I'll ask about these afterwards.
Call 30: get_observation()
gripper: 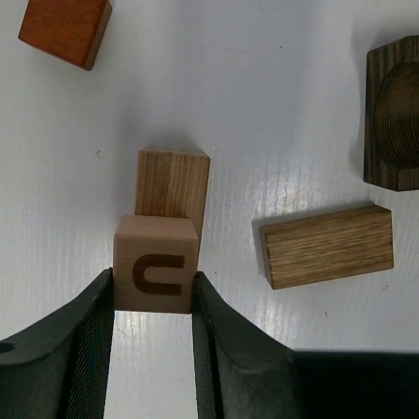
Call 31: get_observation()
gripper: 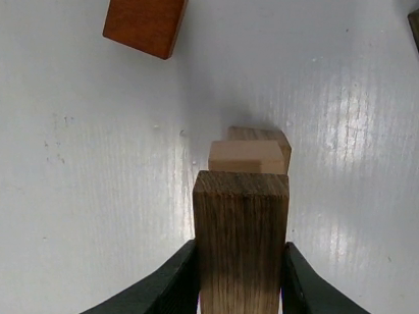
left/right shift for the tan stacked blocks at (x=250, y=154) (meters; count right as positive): 0.003
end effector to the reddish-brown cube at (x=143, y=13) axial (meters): 0.090
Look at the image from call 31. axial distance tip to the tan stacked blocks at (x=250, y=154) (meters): 0.035
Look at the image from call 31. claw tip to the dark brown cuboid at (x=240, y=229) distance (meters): 0.024
